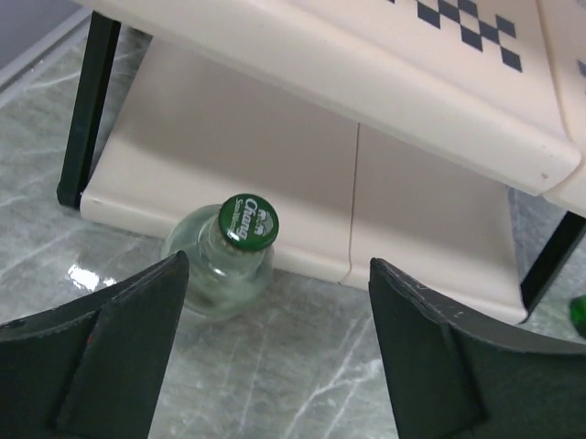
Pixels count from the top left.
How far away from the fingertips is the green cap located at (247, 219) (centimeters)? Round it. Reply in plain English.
Straight-line range from the fingertips to the green cap located at (247, 219): 2 cm.

